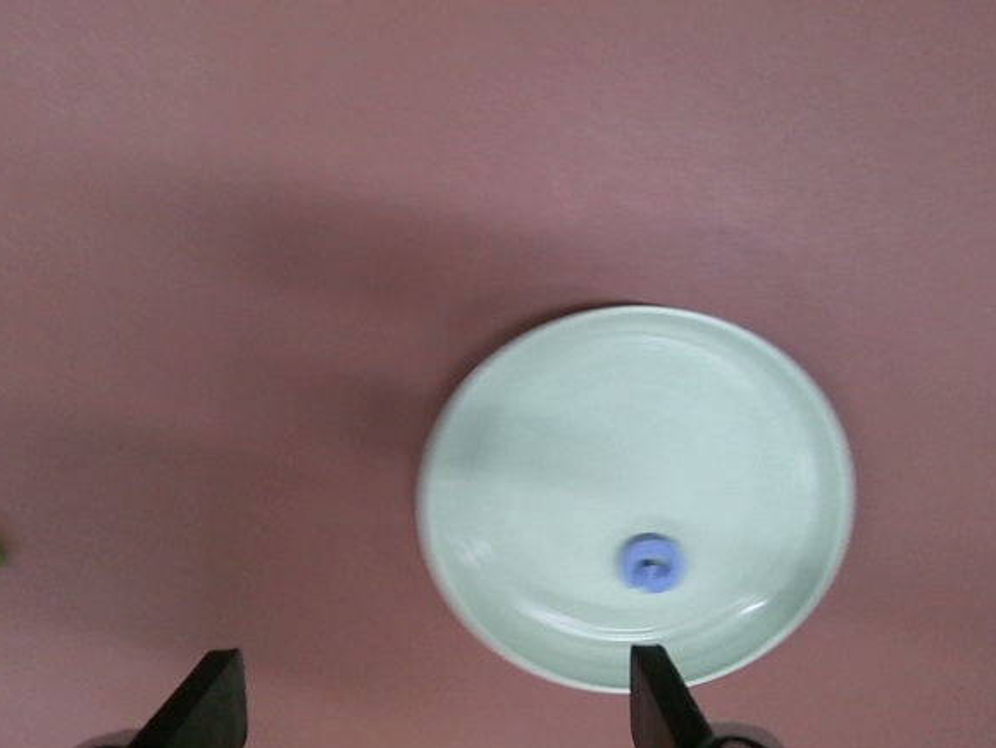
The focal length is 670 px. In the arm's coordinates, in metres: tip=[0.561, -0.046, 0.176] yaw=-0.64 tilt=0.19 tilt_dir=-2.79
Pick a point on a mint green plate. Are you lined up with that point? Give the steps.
Mint green plate: pixel (495, 430)
Going straight down, the gripper lands at: (492, 442)
Gap right in the picture ≈ 0.002 m
Gap up in the picture ≈ 0.006 m
Picture right, in the arm's axes = (cos(yaw), sin(yaw)) = (cos(-0.64), sin(-0.64)) = (0.802, -0.597)
Picture up, in the arm's axes = (-sin(yaw), cos(yaw)) = (0.597, 0.802)
Move = gap right · picture right + gap up · picture up = 0.002 · (0.802, -0.597) + 0.006 · (0.597, 0.802) = (0.005, 0.004) m
Target = tip + move = (0.561, -0.046) + (0.005, 0.004) = (0.566, -0.042) m
Distance to move = √(0.005² + 0.004²) = 0.006 m
Lined up (within 0.02 m)? 0.006 < 0.02, so yes
